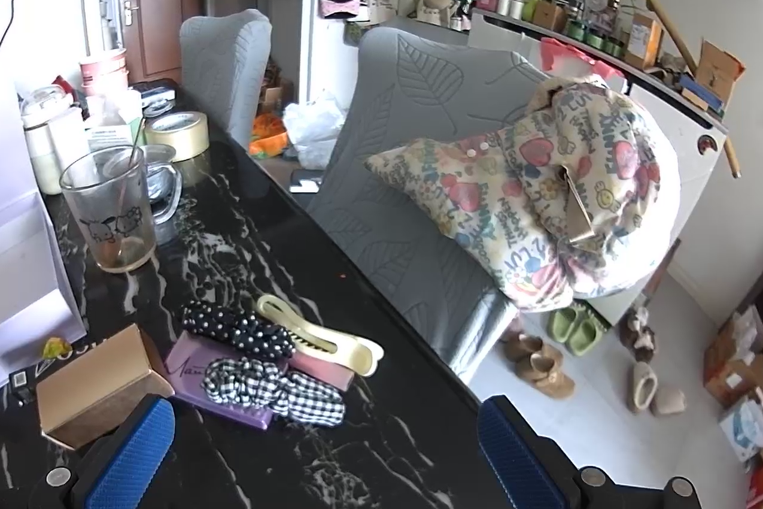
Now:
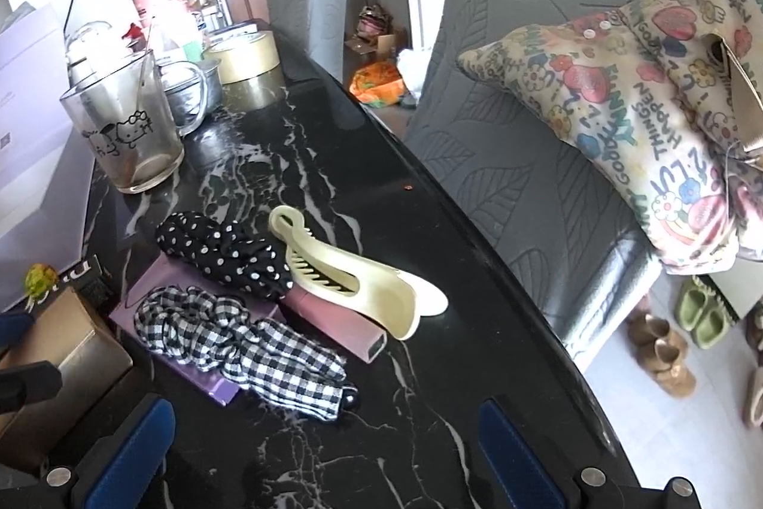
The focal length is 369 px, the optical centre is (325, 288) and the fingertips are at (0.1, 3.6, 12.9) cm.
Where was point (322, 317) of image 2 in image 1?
[314, 367]
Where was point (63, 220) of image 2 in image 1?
[68, 298]
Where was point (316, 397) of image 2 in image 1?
[331, 411]
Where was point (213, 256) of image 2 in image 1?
[245, 336]
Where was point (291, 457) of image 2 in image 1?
[315, 450]
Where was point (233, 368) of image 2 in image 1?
[282, 403]
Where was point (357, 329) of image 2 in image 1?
[337, 373]
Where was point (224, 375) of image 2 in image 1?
[274, 408]
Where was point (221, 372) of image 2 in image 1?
[272, 406]
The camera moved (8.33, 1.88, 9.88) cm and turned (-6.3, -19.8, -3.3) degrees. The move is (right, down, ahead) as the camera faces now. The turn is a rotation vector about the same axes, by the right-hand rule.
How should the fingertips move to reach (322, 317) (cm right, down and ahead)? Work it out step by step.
Match in image 1: (314, 367)
Lens distortion: small
Corrected for the turn = (314, 367) rotated by (6.3, 19.8, 3.3) degrees = (441, 331)
Parallax in x = 441 - 322 = 119 px
Pixels from centre = 441 - 325 = 116 px
Depth = (focal length * move right - pixels from centre * move ahead) / parallax = (369 * 8.33 - 116 * 9.88) / 119 = (3073.77 - 1146.08) / 119 = 1927.69 / 119 = 16.2 cm
Right of the camera = (x - centre x) * depth / focal length = (322 - 325) * 16.2 / 369 = -0.1 cm
Down from the camera = (y - centre y) * depth / focal length = (317 - 288) * 16.2 / 369 = 1.3 cm
Offset = (right, down, depth) - fingertips = (-0.1, 1.3, 16.2) - (0.1, 3.6, 12.9) = (-0.2, -2.3, 3.3) cm
If I closed now, would that point be between the fingertips? no
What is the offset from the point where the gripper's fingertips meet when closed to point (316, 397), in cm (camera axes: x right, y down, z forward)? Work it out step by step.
Match in image 1: (331, 411)
Lens distortion: small
Corrected for the turn = (331, 411) rotated by (6.3, 19.8, 3.3) degrees = (456, 377)
Parallax in x = 456 - 316 = 140 px
Pixels from centre = 456 - 325 = 131 px
Depth = (focal length * move right - pixels from centre * move ahead) / parallax = (369 * 8.33 - 131 * 9.88) / 140 = (3073.77 - 1294.28) / 140 = 1779.49 / 140 = 12.7 cm
Right of the camera = (x - centre x) * depth / focal length = (316 - 325) * 12.7 / 369 = -0.3 cm
Down from the camera = (y - centre y) * depth / focal length = (397 - 288) * 12.7 / 369 = 3.8 cm
Offset = (right, down, depth) - fingertips = (-0.3, 3.8, 12.7) - (0.1, 3.6, 12.9) = (-0.4, 0.2, -0.2) cm
If I closed now, would that point be between the fingertips? yes
